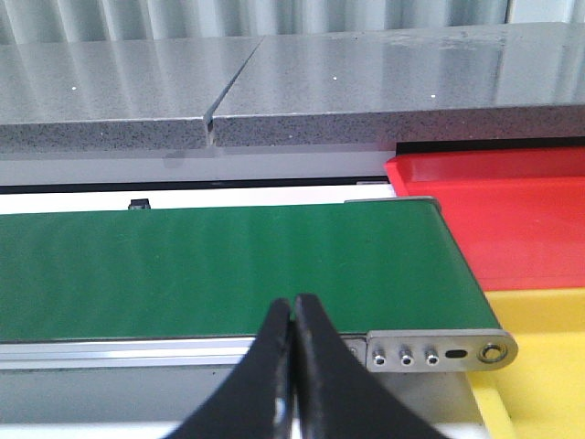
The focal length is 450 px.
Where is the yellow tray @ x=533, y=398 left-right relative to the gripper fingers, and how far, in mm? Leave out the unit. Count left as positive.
-150
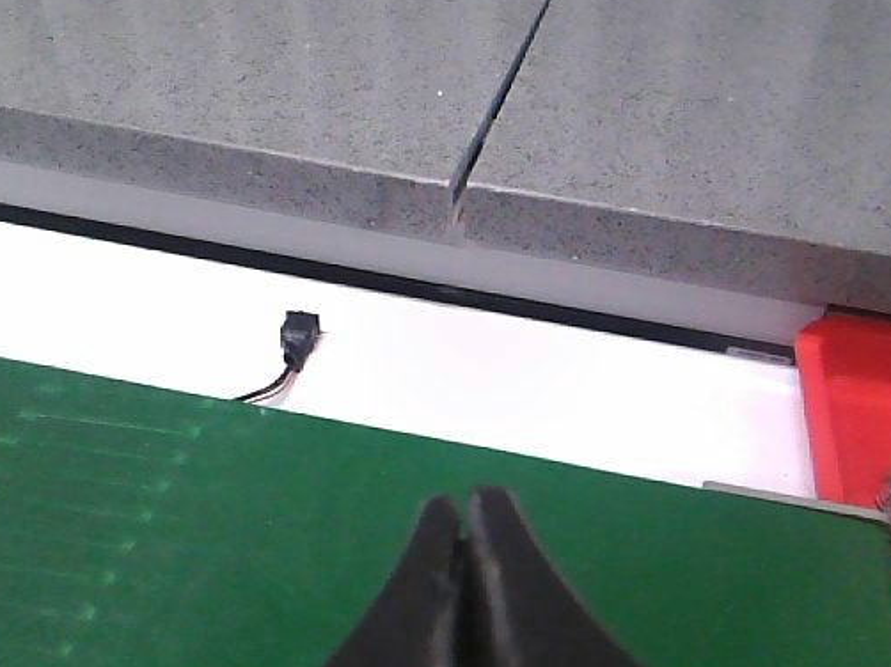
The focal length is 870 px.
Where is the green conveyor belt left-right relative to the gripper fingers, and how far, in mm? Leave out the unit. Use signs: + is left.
123
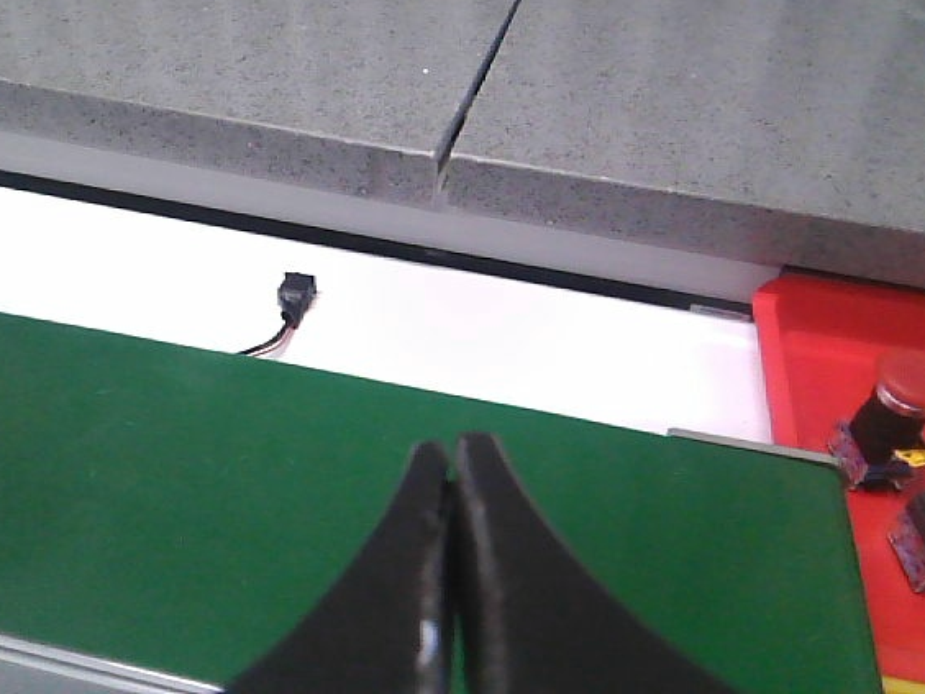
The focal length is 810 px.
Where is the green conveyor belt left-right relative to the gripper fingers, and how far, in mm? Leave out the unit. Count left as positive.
125
